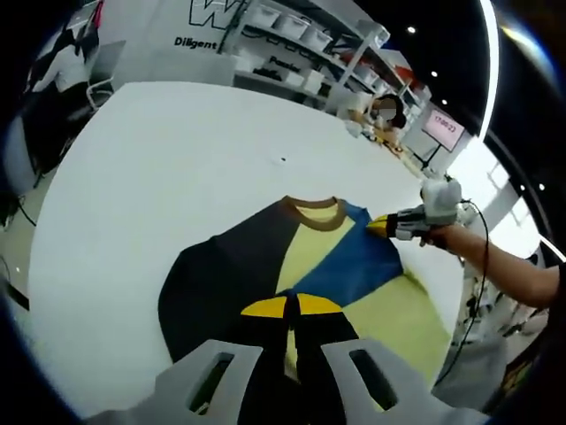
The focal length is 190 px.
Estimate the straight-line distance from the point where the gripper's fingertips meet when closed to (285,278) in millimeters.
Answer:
92

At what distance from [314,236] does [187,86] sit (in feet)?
2.371

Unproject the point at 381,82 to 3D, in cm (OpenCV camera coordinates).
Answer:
(155.5, -213.6, 225.2)

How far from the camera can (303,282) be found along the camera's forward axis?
0.218 m

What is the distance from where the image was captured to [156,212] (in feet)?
0.632

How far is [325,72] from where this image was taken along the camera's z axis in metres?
2.357

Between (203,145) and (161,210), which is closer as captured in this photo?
(161,210)

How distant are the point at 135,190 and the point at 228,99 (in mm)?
517

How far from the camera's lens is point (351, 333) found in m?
0.061

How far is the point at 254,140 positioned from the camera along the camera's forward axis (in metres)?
0.408

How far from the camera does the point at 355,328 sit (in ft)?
0.650

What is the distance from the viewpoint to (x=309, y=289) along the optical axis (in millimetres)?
212

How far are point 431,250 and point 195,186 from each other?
642mm

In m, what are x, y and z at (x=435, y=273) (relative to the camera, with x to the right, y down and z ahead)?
(0.415, 0.169, 0.383)

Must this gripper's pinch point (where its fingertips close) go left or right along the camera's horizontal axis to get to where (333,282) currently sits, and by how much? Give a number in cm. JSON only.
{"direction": "right", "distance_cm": 6.5}

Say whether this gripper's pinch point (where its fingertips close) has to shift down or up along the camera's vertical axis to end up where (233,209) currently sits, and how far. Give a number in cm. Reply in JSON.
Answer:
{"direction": "up", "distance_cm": 5.5}

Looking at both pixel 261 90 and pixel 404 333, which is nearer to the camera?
pixel 404 333

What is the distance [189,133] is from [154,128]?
8.5 cm

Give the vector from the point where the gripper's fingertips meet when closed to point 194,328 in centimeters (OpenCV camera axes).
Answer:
(-8.0, 5.2, 0.4)

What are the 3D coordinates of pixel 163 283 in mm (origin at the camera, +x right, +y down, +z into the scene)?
(-123, 71, 147)

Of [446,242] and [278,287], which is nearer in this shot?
[278,287]

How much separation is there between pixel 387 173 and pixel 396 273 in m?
0.566

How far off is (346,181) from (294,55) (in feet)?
8.687

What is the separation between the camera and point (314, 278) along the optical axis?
8.94 inches

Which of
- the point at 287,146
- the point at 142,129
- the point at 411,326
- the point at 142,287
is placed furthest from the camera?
the point at 287,146

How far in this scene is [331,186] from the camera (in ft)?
1.344

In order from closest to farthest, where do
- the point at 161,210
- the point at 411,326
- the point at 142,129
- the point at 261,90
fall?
1. the point at 161,210
2. the point at 411,326
3. the point at 142,129
4. the point at 261,90
